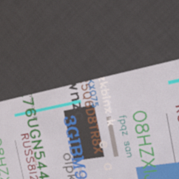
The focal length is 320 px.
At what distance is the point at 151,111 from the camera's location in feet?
0.702

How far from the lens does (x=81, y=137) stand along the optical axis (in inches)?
9.06

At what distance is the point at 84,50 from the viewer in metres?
0.228

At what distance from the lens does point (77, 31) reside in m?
0.230

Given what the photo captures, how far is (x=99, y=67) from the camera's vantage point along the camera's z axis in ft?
0.739

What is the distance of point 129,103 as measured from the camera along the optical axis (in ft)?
0.717

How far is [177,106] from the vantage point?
20.9cm

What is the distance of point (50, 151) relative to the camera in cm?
23.8

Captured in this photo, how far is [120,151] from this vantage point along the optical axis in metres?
0.221
